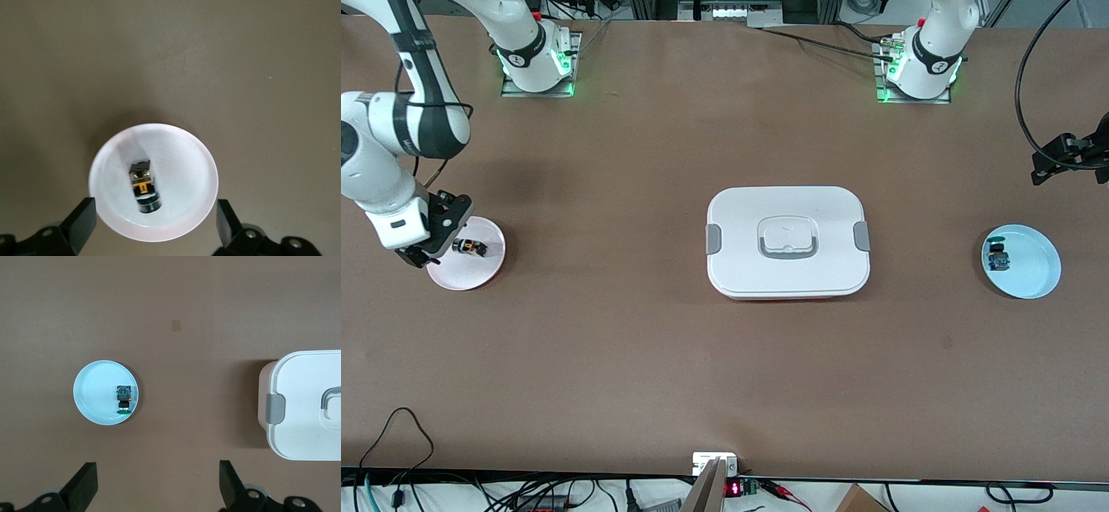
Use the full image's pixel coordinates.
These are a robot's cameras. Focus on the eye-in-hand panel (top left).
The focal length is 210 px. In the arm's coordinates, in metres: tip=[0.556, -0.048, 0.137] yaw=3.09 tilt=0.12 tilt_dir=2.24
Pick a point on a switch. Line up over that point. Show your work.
Switch: at (144, 184)
Going straight down, the gripper lands at: (155, 151)
Offset right in the picture ≈ -0.016 m
Offset up in the picture ≈ -0.037 m
Picture right, in the arm's axes = (cos(yaw), sin(yaw)) = (cos(3.09), sin(3.09)) = (-0.999, 0.052)
Picture up, in the arm's axes = (-sin(yaw), cos(yaw)) = (-0.052, -0.999)
Move = offset right × picture right + offset up × picture up = -0.016 × (-0.999, 0.052) + (-0.037) × (-0.052, -0.999) = (0.018, 0.036) m
New position = tip + move = (0.556, -0.048) + (0.018, 0.036) = (0.574, -0.012) m
Length of the move = √(0.018² + 0.036²) = 0.040 m
Already lined up (within 0.02 m)? 0.040 ≥ 0.02, so no
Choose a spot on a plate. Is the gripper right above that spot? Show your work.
Plate: at (180, 160)
Going straight down, the gripper lands at: (155, 151)
Offset right in the picture ≈ 0.037 m
Offset up in the picture ≈ -0.015 m
Picture right, in the arm's axes = (cos(yaw), sin(yaw)) = (cos(3.09), sin(3.09)) = (-0.999, 0.052)
Picture up, in the arm's axes = (-sin(yaw), cos(yaw)) = (-0.052, -0.999)
Move = offset right × picture right + offset up × picture up = 0.037 × (-0.999, 0.052) + (-0.015) × (-0.052, -0.999) = (-0.036, 0.017) m
New position = tip + move = (0.556, -0.048) + (-0.036, 0.017) = (0.520, -0.031) m
Length of the move = √((-0.036)² + 0.017²) = 0.040 m
Lined up (within 0.02 m)? 0.040 ≥ 0.02, so no
